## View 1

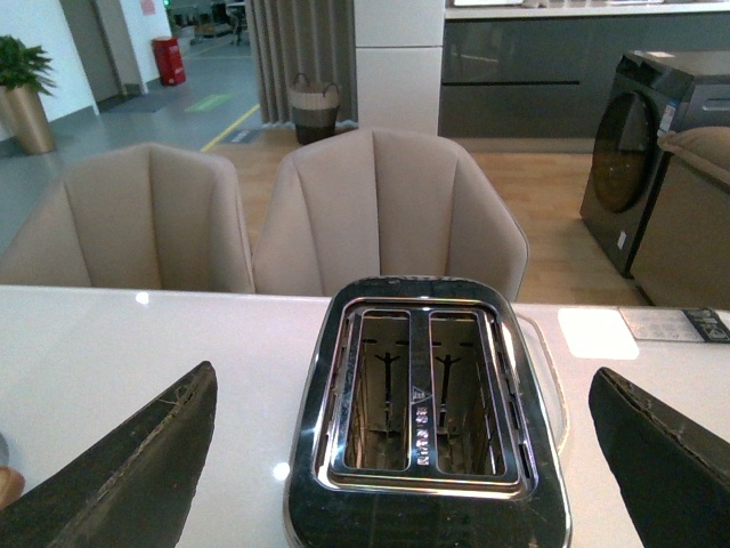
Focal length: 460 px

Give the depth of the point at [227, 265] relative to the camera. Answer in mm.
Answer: approx. 767 mm
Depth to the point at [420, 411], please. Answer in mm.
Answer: approx. 280 mm
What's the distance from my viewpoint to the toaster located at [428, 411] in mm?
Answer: approx. 280 mm
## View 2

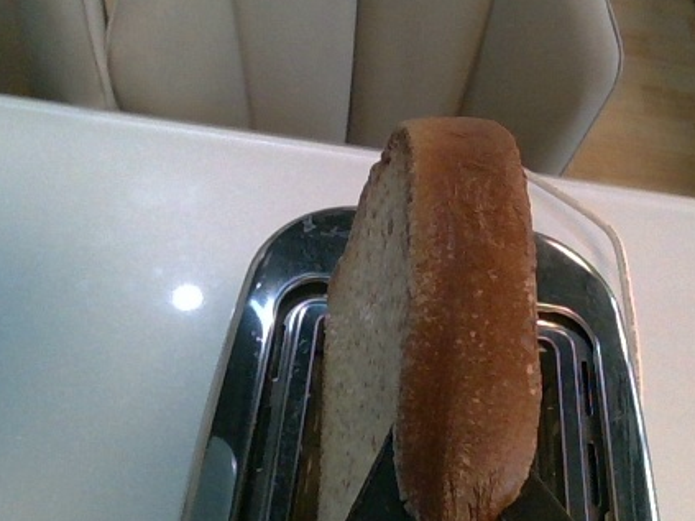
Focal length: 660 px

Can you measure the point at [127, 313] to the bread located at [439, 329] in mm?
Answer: approx. 418 mm
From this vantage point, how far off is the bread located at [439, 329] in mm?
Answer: approx. 77 mm
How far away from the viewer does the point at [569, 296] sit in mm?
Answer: approx. 254 mm
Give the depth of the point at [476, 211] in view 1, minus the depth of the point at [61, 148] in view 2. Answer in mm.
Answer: 307 mm
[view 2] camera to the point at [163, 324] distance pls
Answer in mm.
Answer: approx. 458 mm
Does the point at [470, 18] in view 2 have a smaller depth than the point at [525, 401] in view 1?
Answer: no
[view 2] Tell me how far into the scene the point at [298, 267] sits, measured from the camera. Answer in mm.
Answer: approx. 254 mm
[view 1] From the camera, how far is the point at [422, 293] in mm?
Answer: approx. 380 mm
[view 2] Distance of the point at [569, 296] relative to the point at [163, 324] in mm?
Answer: approx. 297 mm
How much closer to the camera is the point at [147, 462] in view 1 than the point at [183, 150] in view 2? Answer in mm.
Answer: 483 mm
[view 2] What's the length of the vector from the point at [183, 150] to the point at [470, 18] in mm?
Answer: approx. 345 mm
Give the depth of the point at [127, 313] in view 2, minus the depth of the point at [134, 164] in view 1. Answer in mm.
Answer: -379 mm
